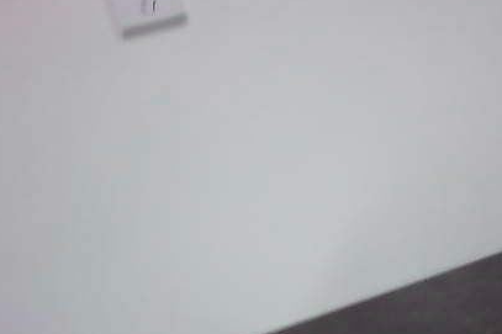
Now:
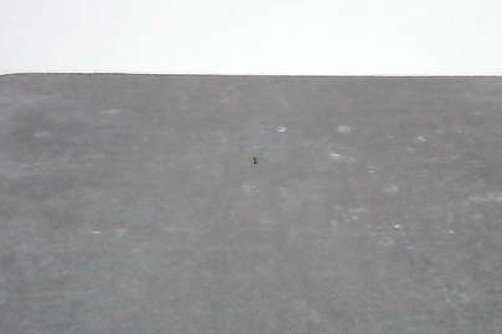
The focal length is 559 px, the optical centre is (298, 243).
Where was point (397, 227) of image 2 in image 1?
out of view
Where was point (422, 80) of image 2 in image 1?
[350, 316]
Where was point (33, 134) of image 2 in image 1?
out of view
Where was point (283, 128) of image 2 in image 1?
out of view
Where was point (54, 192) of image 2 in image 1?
out of view
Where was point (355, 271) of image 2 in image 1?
out of view
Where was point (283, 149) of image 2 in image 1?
out of view
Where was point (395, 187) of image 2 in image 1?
out of view
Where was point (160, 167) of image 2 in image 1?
out of view
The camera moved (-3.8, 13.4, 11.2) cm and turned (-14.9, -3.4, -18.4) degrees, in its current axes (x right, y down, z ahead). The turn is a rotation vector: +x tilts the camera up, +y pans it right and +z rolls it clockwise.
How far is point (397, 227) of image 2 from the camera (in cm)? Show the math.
Same point in image 1: out of view, so can't triangulate
Depth ≈ 42.0 cm
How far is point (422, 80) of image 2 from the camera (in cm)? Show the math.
Same point in image 1: (350, 316)
Lens distortion: small
Corrected for the turn = (350, 316) rotated by (14.9, 3.4, 18.4) degrees = (380, 190)
Parallax in y = 190 - 80 = 110 px
Pixels from centre = 190 - 243 = -53 px
Depth = (focal length * move down - pixels from centre * move ahead) / parallax = (559 * 13.4 - (-53) * 11.2) / 110 = (7490.6 - (-593.6)) / 110 = 8084.2 / 110 = 73.5 cm
